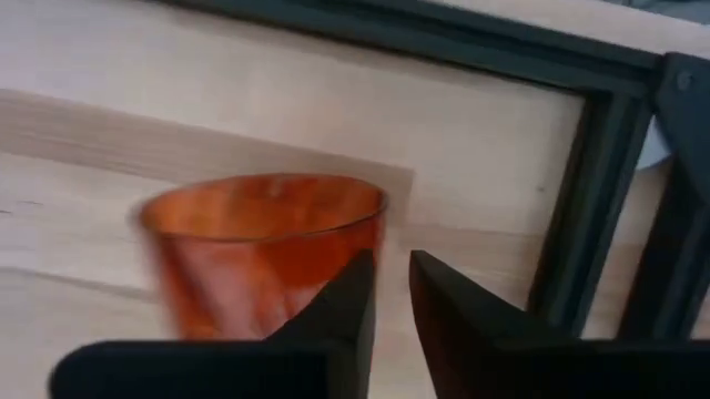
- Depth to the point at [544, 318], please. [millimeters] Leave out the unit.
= 187
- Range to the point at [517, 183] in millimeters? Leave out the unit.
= 185
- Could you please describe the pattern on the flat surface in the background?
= Pale wood-like bands
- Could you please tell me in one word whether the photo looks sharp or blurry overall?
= Blurry
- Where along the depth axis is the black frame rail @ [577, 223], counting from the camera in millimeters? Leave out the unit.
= 177
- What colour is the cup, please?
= Translucent reddish-orange
